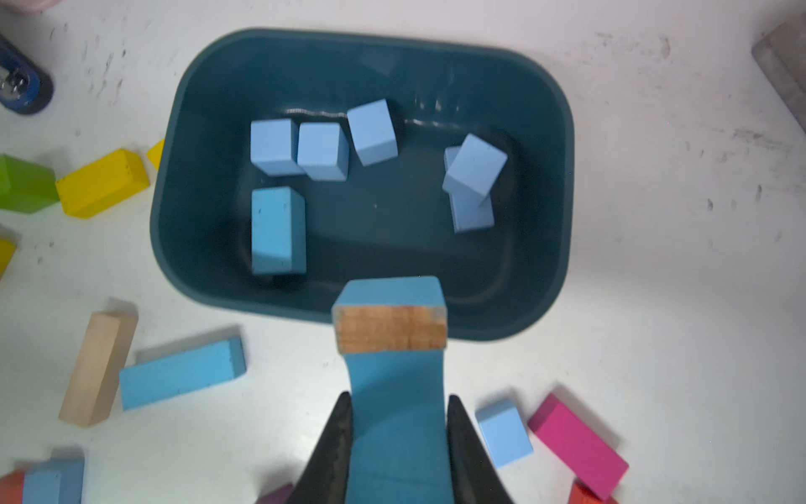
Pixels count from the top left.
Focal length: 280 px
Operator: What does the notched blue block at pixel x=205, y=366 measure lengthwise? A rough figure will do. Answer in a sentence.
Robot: Measured end to end, the notched blue block at pixel x=205, y=366 is approximately 9 cm.
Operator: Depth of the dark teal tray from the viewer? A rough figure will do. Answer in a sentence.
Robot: From the viewpoint of this photo, the dark teal tray is 21 cm away.
